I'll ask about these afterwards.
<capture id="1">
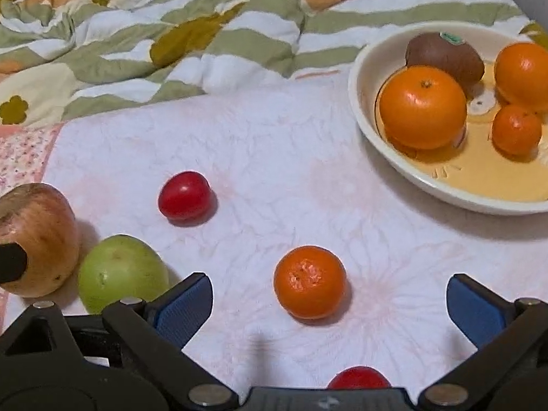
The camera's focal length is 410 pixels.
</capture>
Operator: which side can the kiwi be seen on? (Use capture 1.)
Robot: Right
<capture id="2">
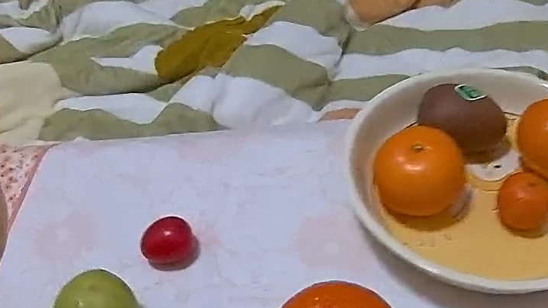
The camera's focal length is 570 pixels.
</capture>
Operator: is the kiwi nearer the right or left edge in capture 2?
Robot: Right
